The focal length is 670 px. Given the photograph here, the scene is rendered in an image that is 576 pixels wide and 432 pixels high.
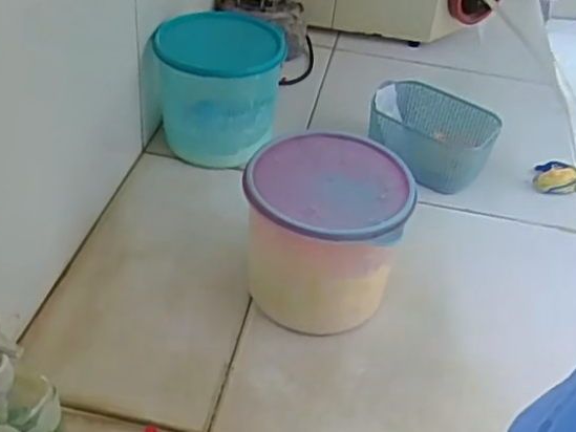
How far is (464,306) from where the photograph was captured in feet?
2.416

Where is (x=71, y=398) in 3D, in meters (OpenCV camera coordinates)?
(-0.199, 0.168, 0.619)

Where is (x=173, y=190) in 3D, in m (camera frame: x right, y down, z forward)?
(-0.149, -0.034, 0.879)

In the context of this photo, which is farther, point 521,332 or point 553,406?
point 521,332

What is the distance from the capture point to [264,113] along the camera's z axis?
0.882 meters

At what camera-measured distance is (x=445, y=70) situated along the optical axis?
3.845 ft

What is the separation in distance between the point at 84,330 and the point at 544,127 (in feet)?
3.027

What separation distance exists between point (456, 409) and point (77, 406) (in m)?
0.363

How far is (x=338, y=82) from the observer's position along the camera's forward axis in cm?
110.9

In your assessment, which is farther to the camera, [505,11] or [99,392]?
[505,11]

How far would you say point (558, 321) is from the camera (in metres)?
0.736

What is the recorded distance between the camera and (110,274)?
29.68 inches

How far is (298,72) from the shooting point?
3.830 feet

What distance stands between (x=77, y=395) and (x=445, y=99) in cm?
60.3

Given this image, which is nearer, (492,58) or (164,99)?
(164,99)

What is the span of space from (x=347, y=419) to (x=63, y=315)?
1.023 ft

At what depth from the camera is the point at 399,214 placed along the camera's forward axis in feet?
2.044

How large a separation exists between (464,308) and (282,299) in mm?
204

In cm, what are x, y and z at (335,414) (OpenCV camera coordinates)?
(4.5, 18.8, 63.8)

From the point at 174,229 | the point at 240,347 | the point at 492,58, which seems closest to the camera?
the point at 240,347

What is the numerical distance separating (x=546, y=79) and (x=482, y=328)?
0.640 metres

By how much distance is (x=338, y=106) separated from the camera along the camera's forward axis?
1069 mm

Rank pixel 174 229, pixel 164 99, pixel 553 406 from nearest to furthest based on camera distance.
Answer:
pixel 553 406 → pixel 174 229 → pixel 164 99
